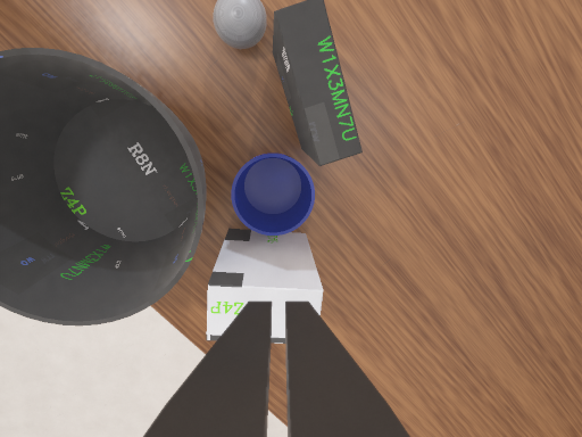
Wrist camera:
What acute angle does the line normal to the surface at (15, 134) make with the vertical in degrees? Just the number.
79
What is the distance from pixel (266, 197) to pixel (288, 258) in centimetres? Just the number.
7.0
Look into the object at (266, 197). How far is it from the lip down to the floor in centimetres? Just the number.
3.9
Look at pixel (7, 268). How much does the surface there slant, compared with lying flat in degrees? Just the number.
82
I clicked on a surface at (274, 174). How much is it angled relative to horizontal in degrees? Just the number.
0
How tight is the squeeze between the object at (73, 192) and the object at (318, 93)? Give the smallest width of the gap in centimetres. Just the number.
6.7
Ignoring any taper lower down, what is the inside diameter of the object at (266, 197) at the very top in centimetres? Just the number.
6.0
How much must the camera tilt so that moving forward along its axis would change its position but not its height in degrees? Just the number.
74
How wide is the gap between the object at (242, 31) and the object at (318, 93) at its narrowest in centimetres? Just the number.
1.1
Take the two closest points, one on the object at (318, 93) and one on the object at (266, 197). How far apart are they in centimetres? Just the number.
0.8
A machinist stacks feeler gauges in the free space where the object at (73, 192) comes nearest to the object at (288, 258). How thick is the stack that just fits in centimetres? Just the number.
1.5
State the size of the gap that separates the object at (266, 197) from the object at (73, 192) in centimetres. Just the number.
1.9
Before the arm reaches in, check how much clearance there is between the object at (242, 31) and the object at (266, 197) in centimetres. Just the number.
8.0
